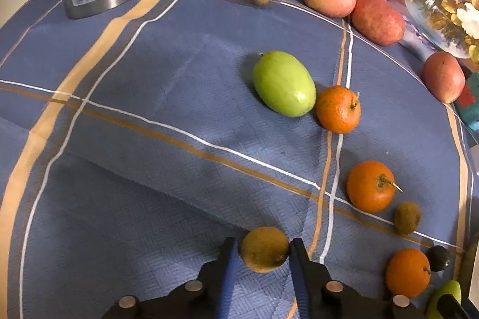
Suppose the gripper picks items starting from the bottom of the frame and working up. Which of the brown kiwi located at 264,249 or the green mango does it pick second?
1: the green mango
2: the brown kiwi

1

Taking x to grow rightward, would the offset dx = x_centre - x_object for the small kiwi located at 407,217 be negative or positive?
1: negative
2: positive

1

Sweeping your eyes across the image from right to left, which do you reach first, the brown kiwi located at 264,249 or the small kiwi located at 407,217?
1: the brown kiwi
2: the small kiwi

2

